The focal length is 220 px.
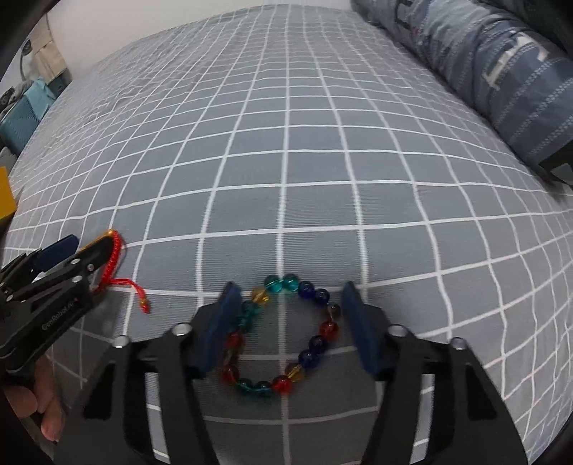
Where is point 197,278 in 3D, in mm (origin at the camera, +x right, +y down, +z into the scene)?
(-55, 26, 117)

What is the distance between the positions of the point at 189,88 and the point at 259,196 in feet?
0.914

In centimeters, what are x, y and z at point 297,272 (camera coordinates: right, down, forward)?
(0.2, 2.2, 11.9)

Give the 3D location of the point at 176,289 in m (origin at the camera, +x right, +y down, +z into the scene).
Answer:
(-0.068, 0.033, 0.113)

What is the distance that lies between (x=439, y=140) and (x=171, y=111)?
1.074 ft

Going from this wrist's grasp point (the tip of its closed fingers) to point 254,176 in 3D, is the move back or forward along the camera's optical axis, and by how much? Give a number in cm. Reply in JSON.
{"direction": "forward", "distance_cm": 2.6}

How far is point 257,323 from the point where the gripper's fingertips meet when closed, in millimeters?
32

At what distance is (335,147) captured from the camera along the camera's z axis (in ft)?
0.561

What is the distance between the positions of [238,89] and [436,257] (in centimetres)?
29.7

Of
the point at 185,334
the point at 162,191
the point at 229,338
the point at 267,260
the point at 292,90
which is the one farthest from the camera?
the point at 292,90

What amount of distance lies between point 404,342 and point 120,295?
15.8 centimetres

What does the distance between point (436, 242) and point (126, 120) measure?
0.411 metres

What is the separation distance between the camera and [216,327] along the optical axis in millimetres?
76

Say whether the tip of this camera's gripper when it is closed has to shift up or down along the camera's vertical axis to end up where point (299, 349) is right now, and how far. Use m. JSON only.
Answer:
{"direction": "down", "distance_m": 0.021}

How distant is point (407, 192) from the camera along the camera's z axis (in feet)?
0.475

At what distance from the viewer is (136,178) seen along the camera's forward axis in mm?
163

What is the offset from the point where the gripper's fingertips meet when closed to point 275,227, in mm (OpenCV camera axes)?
(-11, -40, 4)

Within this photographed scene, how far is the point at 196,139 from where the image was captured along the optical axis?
186mm

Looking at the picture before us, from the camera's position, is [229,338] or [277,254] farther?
[277,254]

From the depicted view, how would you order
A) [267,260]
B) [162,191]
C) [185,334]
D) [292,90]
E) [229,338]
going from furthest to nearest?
[292,90] > [162,191] > [267,260] > [229,338] > [185,334]

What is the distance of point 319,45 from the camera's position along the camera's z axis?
353 mm

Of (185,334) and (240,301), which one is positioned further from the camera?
(240,301)

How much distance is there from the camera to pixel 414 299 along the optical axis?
107 millimetres

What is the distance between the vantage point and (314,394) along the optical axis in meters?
0.087

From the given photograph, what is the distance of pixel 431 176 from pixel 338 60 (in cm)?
30.6

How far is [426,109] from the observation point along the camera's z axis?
0.727 ft

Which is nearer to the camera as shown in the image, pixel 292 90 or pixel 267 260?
pixel 267 260
